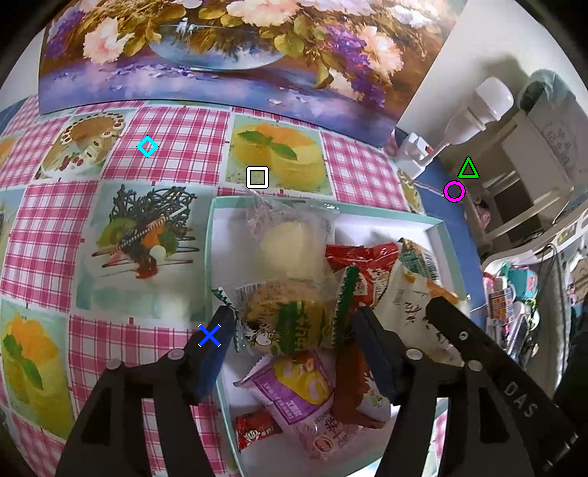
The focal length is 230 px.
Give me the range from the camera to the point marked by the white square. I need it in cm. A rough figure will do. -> ~21 cm.
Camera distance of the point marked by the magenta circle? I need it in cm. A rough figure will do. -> ~39 cm.
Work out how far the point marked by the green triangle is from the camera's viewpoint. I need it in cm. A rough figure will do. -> ~43 cm.
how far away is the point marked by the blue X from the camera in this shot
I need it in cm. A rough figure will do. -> ~8 cm.
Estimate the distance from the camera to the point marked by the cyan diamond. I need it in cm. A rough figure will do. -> ~18 cm.
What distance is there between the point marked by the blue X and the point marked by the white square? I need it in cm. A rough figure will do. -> ~16 cm.
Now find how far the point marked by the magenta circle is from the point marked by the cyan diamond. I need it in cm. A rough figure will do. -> ~55 cm.
